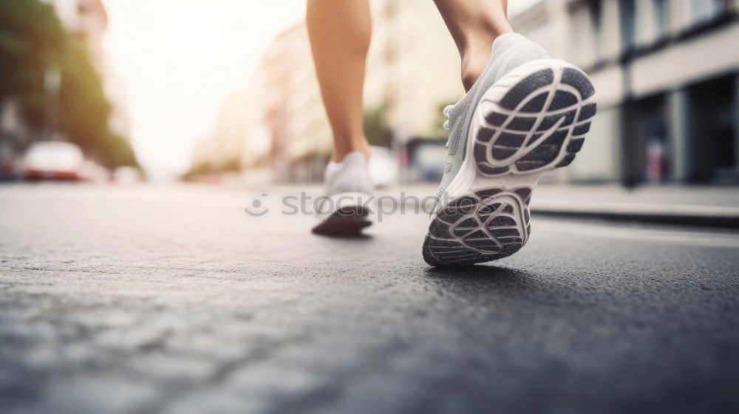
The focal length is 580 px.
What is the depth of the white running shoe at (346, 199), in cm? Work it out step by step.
Edge pixels: (353, 151), (353, 237)
Real span across the line of sight ≈ 35.7 cm
Apparent span = 237 - 151 = 86 px
Distance = focal length × real span / apparent span = 580 × 35.7 / 86 = 240.8 cm
